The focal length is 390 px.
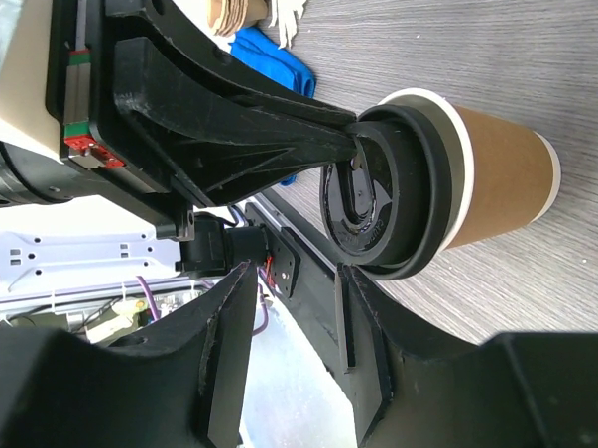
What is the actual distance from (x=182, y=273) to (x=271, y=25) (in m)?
0.361

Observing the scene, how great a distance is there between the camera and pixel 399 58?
1.063 ft

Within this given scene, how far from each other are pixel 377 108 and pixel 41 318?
33.64 inches

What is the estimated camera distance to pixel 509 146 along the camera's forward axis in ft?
0.606

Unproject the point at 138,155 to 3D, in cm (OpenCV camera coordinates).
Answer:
(-5.3, -2.3, 12.9)

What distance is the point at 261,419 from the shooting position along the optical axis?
2.243 ft

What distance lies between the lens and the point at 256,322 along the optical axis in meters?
0.668

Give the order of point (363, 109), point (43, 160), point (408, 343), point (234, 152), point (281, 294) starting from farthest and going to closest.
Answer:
point (281, 294) > point (363, 109) > point (234, 152) > point (43, 160) > point (408, 343)

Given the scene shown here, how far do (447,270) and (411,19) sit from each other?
0.662 ft

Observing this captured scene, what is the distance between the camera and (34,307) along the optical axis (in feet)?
2.457

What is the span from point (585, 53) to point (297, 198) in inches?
13.97

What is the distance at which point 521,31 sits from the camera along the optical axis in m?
0.229

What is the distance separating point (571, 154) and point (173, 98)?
8.13 inches

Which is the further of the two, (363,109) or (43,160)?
(363,109)

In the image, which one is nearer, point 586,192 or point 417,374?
point 417,374

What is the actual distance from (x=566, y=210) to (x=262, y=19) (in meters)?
0.513

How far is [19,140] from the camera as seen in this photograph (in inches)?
4.13

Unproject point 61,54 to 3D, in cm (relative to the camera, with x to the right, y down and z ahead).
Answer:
(-6.9, -4.9, 11.3)

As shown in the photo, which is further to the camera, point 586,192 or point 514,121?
point 514,121

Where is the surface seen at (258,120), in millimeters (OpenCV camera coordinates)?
(-16, -42, 157)

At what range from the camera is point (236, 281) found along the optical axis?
0.118 meters

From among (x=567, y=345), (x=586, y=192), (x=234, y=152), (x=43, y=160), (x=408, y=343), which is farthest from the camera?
(x=586, y=192)

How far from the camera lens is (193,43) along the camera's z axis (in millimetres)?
141
